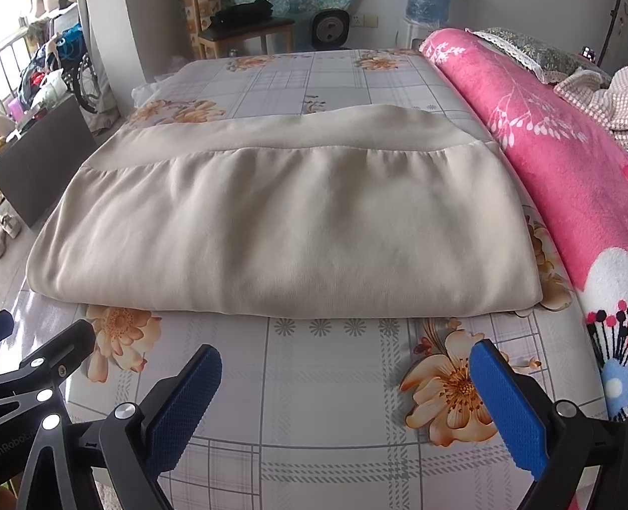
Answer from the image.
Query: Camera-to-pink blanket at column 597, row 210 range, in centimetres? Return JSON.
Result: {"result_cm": 21.7}
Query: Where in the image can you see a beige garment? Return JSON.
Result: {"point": [296, 220]}
